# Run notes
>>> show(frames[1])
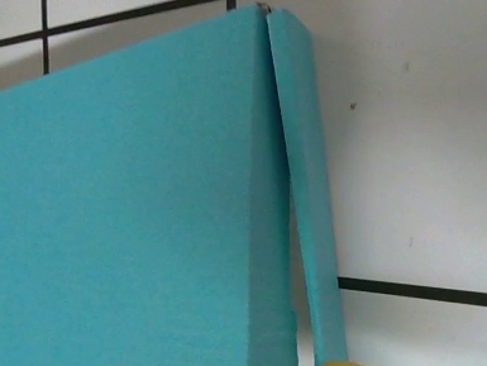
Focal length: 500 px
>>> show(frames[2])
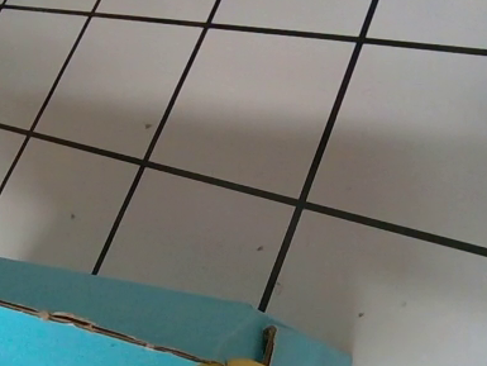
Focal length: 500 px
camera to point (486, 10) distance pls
26.6 cm

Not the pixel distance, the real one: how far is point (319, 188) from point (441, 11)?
11.6 cm

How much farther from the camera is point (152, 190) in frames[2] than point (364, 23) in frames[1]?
12.8 cm

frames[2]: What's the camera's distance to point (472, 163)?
23.7 cm

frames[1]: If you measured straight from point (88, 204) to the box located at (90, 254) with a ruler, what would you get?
1.7 cm

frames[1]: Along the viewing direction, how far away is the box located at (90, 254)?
16.1 cm

